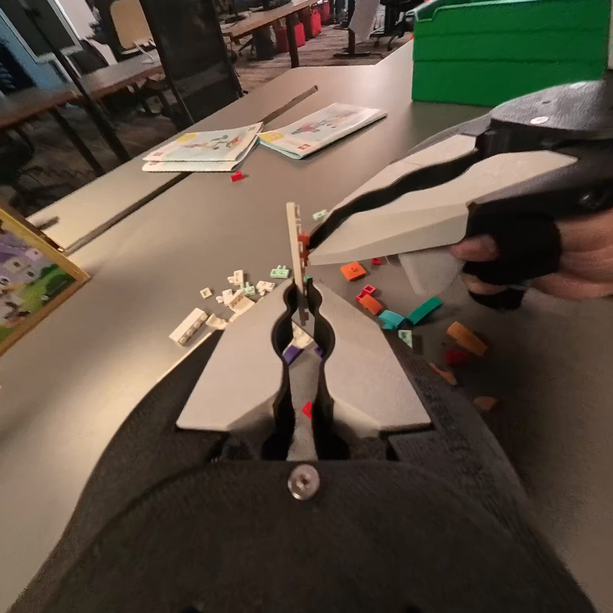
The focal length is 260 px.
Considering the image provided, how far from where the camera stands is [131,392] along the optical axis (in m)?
0.19

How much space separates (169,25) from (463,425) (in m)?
2.23

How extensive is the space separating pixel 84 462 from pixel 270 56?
19.768ft

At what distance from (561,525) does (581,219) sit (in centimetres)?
13.6

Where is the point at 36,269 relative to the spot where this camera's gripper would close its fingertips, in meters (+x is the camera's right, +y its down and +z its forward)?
(-0.254, -0.020, 0.089)

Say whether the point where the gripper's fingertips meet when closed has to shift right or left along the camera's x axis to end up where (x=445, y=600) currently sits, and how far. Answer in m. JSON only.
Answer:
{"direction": "right", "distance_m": 0.020}

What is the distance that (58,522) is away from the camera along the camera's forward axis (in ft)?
0.50

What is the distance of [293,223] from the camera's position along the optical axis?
0.366 ft

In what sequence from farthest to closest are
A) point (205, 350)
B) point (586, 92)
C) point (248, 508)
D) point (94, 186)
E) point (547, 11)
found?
point (94, 186) > point (547, 11) > point (586, 92) > point (205, 350) > point (248, 508)

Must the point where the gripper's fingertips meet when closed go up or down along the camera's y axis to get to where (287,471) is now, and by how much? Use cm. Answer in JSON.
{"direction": "down", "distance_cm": 4.8}

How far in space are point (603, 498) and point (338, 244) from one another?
171mm

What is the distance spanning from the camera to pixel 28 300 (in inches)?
9.54

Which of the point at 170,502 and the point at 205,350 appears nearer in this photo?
the point at 170,502

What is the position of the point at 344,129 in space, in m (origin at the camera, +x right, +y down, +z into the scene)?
(0.056, -0.265, 0.386)

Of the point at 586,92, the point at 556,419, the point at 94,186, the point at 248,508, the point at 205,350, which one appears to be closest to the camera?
the point at 248,508

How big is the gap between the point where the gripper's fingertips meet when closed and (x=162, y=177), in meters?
0.39

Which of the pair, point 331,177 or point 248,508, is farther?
point 331,177

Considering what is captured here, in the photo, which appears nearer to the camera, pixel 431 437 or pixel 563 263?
pixel 431 437

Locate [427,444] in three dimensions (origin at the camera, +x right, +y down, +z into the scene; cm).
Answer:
(2.8, 3.2, 6.0)

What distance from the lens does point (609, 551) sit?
0.11m

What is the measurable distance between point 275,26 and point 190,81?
422.6 cm

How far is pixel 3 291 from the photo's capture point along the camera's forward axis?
0.23 metres

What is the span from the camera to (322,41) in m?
4.45

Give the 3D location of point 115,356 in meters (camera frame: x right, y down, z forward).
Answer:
(-0.161, 0.042, 0.217)

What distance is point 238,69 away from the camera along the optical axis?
4.26 m

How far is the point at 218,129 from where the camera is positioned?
49.4 cm

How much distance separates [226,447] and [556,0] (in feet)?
1.63
